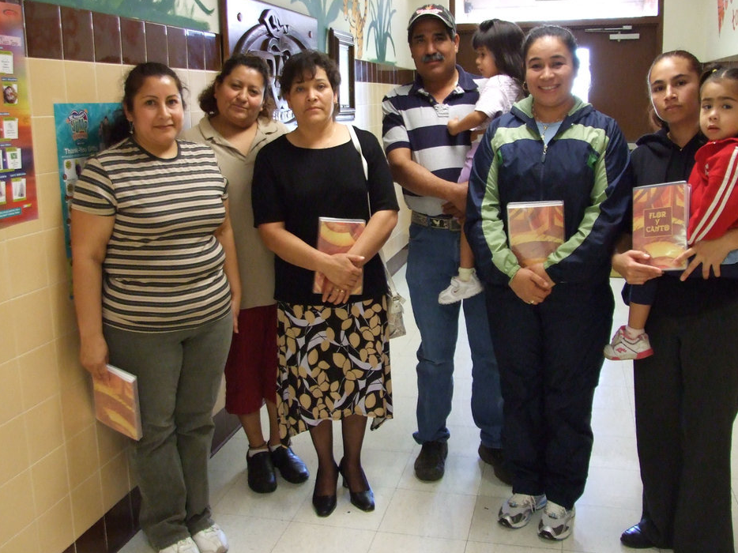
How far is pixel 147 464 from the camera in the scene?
2.10m

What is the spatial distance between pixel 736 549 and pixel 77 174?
7.17 ft

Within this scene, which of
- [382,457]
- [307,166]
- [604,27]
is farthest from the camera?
[604,27]

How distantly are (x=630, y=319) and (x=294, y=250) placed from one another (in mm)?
969

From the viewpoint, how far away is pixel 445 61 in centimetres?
239

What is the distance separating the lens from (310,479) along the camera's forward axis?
105 inches

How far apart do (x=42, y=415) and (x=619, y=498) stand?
181 centimetres

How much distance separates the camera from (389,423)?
308cm

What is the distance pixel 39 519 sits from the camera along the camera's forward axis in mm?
1942

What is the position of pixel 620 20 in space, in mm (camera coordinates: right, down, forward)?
(2212, -2247, 6163)

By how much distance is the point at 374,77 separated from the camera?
5.23 metres

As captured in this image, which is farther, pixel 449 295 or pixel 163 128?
pixel 449 295

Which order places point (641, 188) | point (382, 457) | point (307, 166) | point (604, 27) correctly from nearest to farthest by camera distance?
point (641, 188)
point (307, 166)
point (382, 457)
point (604, 27)

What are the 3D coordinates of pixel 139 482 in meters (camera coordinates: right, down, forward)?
(-0.66, 0.59, 2.13)

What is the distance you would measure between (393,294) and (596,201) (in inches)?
28.4

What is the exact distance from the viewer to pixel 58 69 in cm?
189

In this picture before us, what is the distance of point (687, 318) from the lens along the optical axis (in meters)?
1.82

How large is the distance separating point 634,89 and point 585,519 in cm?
502

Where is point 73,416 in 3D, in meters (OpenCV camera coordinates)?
(-0.82, 0.39, 2.05)

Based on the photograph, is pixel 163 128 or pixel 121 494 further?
pixel 121 494

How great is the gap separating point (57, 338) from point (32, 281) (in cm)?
19

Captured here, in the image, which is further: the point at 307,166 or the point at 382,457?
the point at 382,457

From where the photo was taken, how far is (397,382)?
3.54 m
